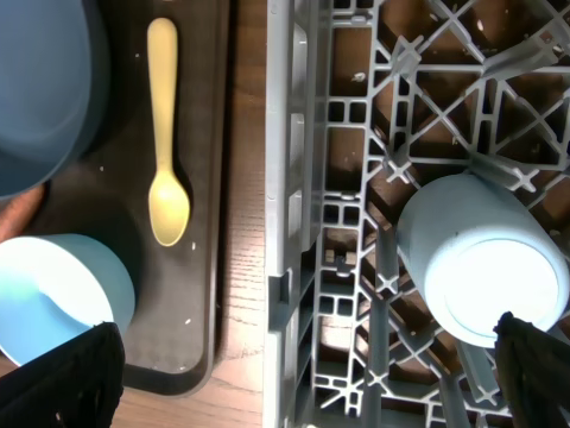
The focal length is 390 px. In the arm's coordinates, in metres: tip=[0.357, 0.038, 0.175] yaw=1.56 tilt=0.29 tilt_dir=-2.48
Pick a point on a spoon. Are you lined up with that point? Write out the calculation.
Spoon: pixel (169, 200)
Spot straight below the gripper: (349, 212)
Gap right in the picture: about -0.134 m
Gap up in the picture: about 0.004 m
Picture right, in the arm's axes = (cos(yaw), sin(yaw)) = (cos(1.56), sin(1.56)) = (0.011, 1.000)
Picture up, in the arm's axes = (-sin(yaw), cos(yaw)) = (-1.000, 0.011)
Move = gap right * picture right + gap up * picture up = -0.134 * (0.011, 1.000) + 0.004 * (-1.000, 0.011) = (-0.005, -0.134) m
New position = tip + move = (0.357, 0.038) + (-0.005, -0.134) = (0.352, -0.096) m
Length of the move = sqrt((-0.005)^2 + (-0.134)^2) = 0.134 m
Lined up (within 0.02 m)? 0.134 >= 0.02, so no
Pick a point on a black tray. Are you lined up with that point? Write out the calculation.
Black tray: pixel (95, 203)
Spot straight below the gripper: (349, 212)
Gap right in the picture: about -0.204 m
Gap up in the picture: about -0.003 m
Picture right, in the arm's axes = (cos(yaw), sin(yaw)) = (cos(1.56), sin(1.56)) = (0.011, 1.000)
Picture up, in the arm's axes = (-sin(yaw), cos(yaw)) = (-1.000, 0.011)
Move = gap right * picture right + gap up * picture up = -0.204 * (0.011, 1.000) + (-0.003) * (-1.000, 0.011) = (0.001, -0.204) m
New position = tip + move = (0.357, 0.038) + (0.001, -0.204) = (0.358, -0.166) m
Length of the move = sqrt(0.001^2 + (-0.204)^2) = 0.204 m
Lined up (within 0.02 m)? 0.204 >= 0.02, so no
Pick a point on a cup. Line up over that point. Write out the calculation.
Cup: pixel (56, 287)
Spot straight below the gripper: (349, 212)
Gap right in the picture: about -0.253 m
Gap up in the picture: about -0.080 m
Picture right, in the arm's axes = (cos(yaw), sin(yaw)) = (cos(1.56), sin(1.56)) = (0.011, 1.000)
Picture up, in the arm's axes = (-sin(yaw), cos(yaw)) = (-1.000, 0.011)
Move = gap right * picture right + gap up * picture up = -0.253 * (0.011, 1.000) + (-0.080) * (-1.000, 0.011) = (0.077, -0.254) m
New position = tip + move = (0.357, 0.038) + (0.077, -0.254) = (0.434, -0.216) m
Length of the move = sqrt(0.077^2 + (-0.254)^2) = 0.265 m
Lined up already (within 0.02 m)? 0.265 >= 0.02, so no
